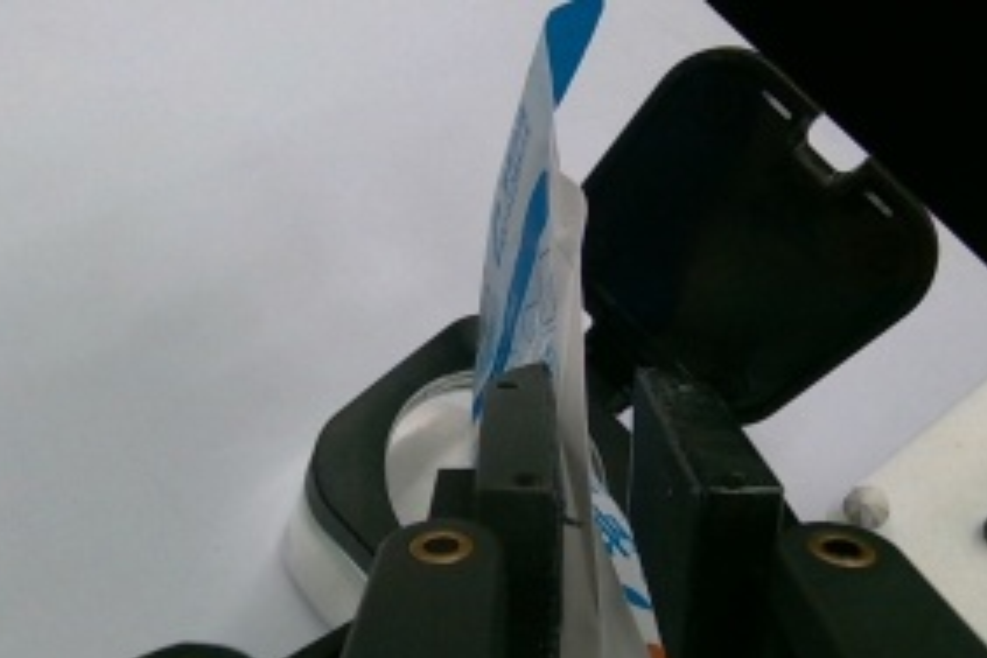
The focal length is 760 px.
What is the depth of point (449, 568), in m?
0.07
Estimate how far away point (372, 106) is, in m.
0.33
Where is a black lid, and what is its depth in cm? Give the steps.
Position in the image: (757, 253)
Edge pixels: (606, 387), (821, 157)
Span in pixels = √((821 - 606)² + (387 - 157)²) = 315 px
Actual span ≈ 7.7 cm
Depth = focal length · actual span / span in pixels = 760 · 7.7 / 315 = 18.6 cm
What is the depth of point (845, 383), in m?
0.36
